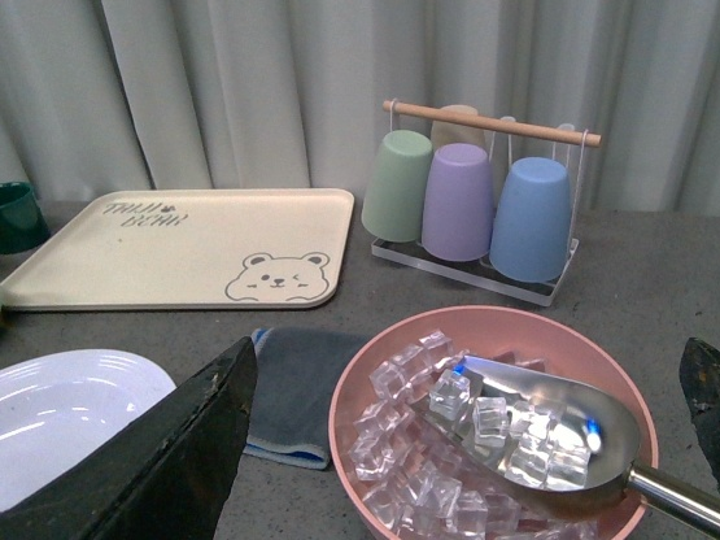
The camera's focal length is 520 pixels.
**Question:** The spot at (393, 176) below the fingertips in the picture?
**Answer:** No.

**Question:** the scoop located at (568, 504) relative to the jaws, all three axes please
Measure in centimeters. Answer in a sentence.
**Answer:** From the current fingertip position, the scoop located at (568, 504) is reached by moving 7.4 centimeters right, 19.3 centimeters down and 9.0 centimeters forward.

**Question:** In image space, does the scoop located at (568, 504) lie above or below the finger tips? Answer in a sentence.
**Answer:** The scoop located at (568, 504) appears below the finger tips in the photo.

